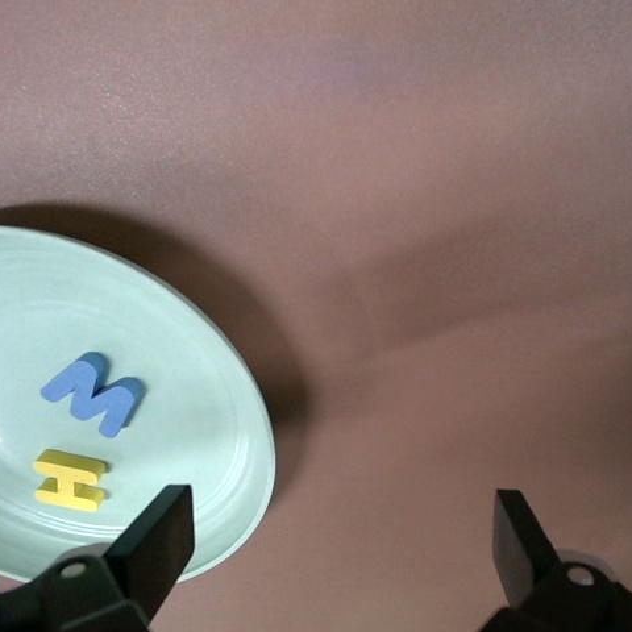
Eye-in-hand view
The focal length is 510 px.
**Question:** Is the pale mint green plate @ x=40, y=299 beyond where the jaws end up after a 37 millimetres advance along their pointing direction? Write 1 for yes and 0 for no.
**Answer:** 1

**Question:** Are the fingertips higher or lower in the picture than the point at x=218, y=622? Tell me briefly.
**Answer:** The fingertips are higher in the picture.

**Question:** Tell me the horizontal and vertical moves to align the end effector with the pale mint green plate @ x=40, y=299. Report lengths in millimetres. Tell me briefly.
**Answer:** The offset is 136 millimetres left and 67 millimetres up.

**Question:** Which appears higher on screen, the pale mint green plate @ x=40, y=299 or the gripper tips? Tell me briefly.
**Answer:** In the 2D image, the pale mint green plate @ x=40, y=299 appears higher than the gripper tips.

